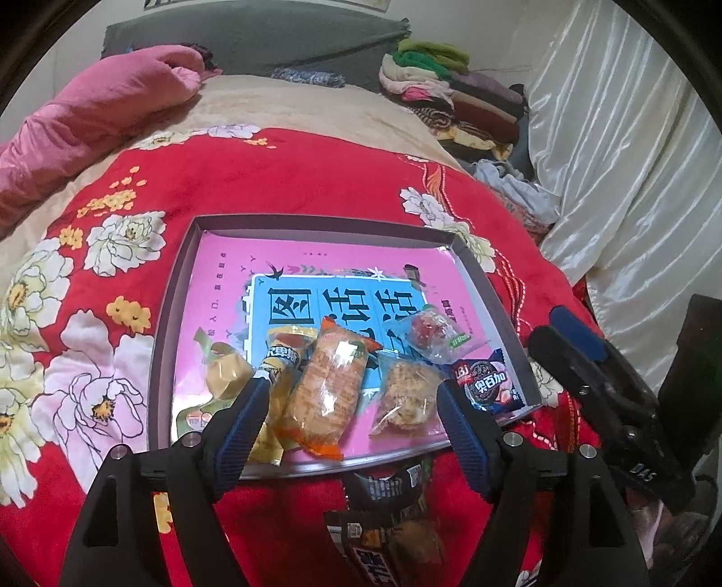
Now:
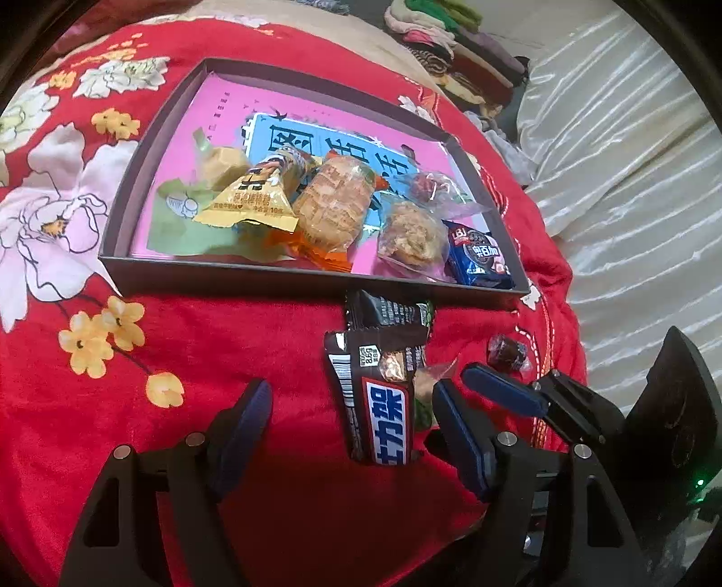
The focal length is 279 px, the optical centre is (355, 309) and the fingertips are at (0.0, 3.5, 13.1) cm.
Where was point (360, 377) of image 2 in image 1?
[348, 544]
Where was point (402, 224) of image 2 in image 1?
[393, 396]
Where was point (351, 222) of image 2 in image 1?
[342, 412]
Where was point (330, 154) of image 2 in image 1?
[325, 322]
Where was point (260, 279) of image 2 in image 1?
[265, 482]
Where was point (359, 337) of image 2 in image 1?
[349, 516]
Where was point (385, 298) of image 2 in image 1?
[374, 477]
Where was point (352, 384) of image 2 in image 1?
[344, 549]
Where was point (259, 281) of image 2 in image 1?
[268, 480]
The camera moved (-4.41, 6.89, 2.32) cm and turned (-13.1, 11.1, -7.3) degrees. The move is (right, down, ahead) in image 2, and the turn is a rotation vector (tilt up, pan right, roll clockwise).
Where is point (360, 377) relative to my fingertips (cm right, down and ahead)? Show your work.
In image 1: (348, 544)
Lens distortion: too large to triangulate
Depth by eye ≈ 11.0 cm
Right of the camera = (x − centre x) × depth ÷ focal length = (360 − 355) × 11.0 ÷ 279 = 0.2 cm
Down from the camera = (y − centre y) × depth ÷ focal length = (377 − 309) × 11.0 ÷ 279 = 2.7 cm
From the fingertips = (right, down, depth) − fingertips = (0.2, 2.7, 11.0) − (0.0, 3.5, 13.1) = (0.2, -0.8, -2.1) cm
Is that point where the fingertips would close? maybe
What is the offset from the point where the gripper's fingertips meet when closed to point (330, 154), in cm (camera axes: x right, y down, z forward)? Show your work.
In image 1: (325, 322)
Lens distortion: too large to triangulate
Depth by eye ≈ 18.1 cm
Right of the camera ≈ -1.8 cm
Down from the camera ≈ -11.3 cm
From the fingertips = (right, down, depth) − fingertips = (-1.8, -11.3, 18.1) − (0.0, 3.5, 13.1) = (-1.8, -14.8, 5.0) cm
Is that point where the fingertips would close? no
